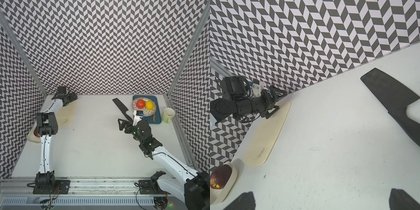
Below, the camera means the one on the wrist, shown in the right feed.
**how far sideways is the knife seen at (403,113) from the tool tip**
19.3 centimetres right

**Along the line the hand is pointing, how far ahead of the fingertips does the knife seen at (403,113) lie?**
18.8 centimetres

